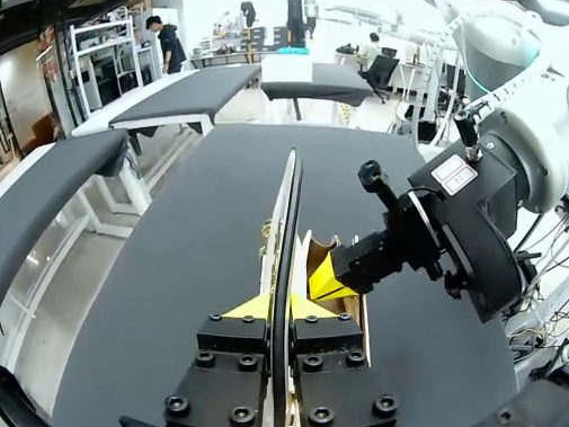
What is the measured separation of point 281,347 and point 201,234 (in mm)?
366

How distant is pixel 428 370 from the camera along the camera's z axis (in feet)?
0.737

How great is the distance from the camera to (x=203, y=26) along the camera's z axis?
160.77 inches

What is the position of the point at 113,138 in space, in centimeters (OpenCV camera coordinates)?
(-78.4, -34.4, 84.8)

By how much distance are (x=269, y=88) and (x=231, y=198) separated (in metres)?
1.158

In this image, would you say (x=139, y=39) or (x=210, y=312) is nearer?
(x=210, y=312)

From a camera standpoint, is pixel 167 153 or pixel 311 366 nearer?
pixel 311 366

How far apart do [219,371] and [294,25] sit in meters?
4.895

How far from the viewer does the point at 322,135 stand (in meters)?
0.727

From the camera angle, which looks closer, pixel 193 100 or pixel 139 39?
pixel 193 100

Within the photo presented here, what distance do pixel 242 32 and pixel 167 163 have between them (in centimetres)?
417.1

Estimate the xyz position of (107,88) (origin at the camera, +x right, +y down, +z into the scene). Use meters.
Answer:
(-2.384, -1.687, 2.227)

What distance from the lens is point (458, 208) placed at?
0.114 metres

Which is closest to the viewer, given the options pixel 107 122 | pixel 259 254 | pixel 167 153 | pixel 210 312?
pixel 210 312

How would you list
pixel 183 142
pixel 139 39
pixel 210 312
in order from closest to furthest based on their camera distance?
pixel 210 312
pixel 183 142
pixel 139 39

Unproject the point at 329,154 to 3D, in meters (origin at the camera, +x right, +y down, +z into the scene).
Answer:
(0.123, -0.159, 0.629)

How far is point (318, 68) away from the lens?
6.311 feet

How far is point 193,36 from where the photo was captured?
13.811 ft

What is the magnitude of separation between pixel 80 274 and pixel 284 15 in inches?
213.23

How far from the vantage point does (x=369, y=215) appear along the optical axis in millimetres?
449

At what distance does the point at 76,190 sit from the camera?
0.658 m

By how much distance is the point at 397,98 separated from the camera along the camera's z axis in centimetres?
426.1

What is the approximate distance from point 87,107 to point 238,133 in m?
2.421
